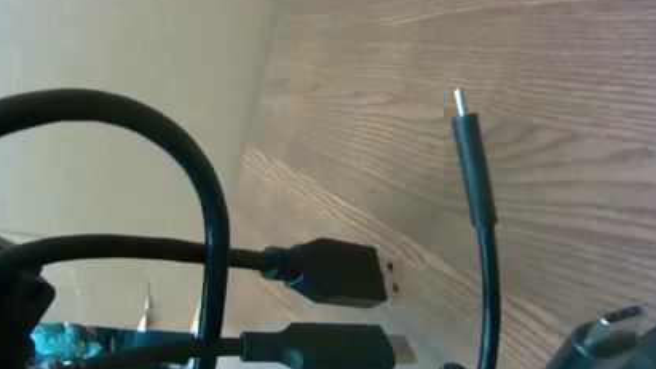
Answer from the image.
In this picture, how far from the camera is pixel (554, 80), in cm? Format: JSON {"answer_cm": 39.7}
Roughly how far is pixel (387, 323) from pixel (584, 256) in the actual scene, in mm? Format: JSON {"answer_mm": 206}
